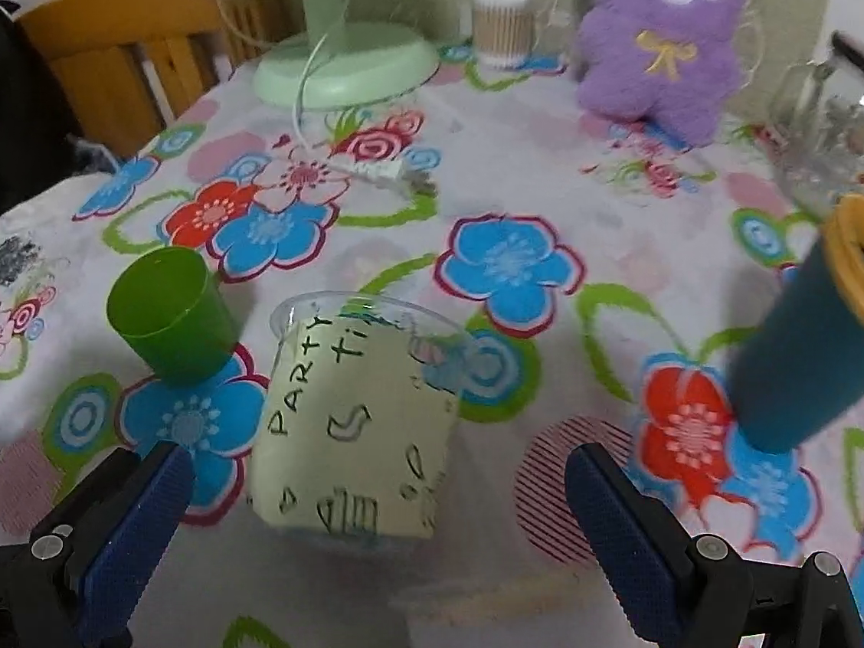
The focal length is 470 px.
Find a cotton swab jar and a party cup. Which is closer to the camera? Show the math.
Cotton swab jar: at (502, 19), depth ≈ 34.2 cm
Party cup: at (349, 455), depth ≈ 12.2 cm
Comparison: 12.2 < 34.2
Closer: party cup
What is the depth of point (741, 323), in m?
0.20
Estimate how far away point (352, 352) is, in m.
0.14
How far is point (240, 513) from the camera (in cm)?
17.7
